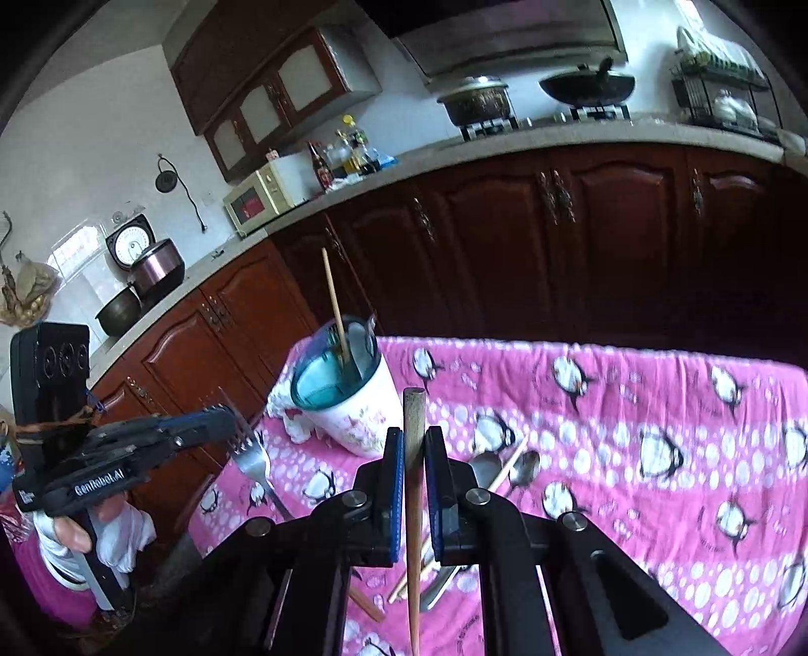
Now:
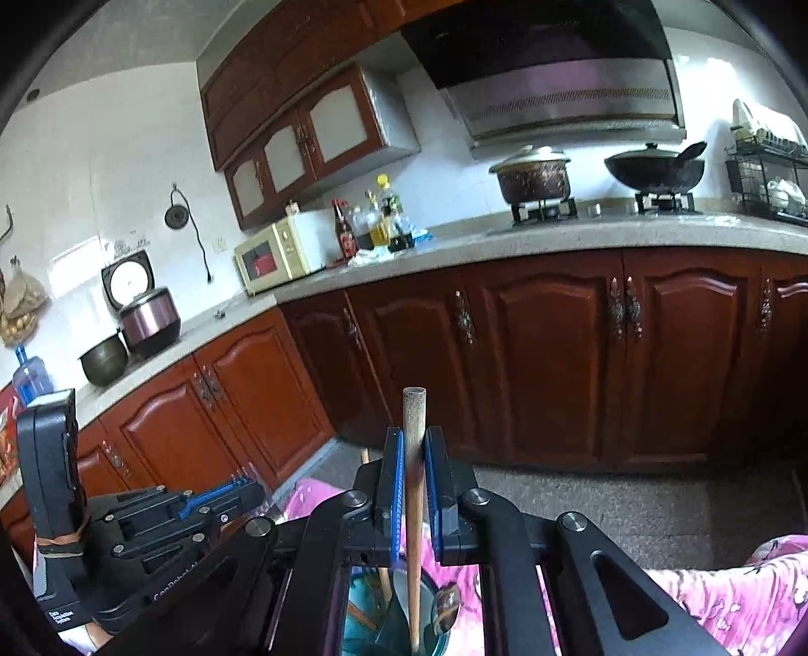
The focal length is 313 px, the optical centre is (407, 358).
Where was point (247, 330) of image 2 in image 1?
[245, 260]
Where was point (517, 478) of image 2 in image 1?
hidden
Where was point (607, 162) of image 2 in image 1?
[542, 83]
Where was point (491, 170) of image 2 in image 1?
[439, 100]
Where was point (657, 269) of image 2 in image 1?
[581, 164]
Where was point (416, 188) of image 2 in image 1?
[380, 123]
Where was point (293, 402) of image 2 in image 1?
[290, 320]
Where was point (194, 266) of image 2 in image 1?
[188, 221]
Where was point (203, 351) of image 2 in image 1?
[208, 283]
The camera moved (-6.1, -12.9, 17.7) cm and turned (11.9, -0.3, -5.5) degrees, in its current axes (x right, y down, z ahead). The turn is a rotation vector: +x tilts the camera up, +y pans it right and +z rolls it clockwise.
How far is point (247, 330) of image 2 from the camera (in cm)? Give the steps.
Match in image 1: (245, 260)
Lens distortion: too large to triangulate
Estimated depth ≈ 107.8 cm
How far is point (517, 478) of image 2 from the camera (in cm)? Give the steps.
Match in image 1: hidden, so can't triangulate
Estimated depth ≈ 101.3 cm
